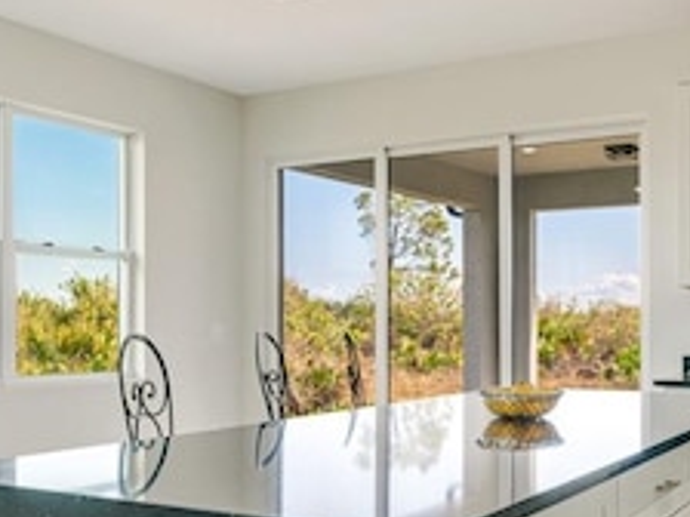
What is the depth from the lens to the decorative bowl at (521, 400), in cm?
241.0
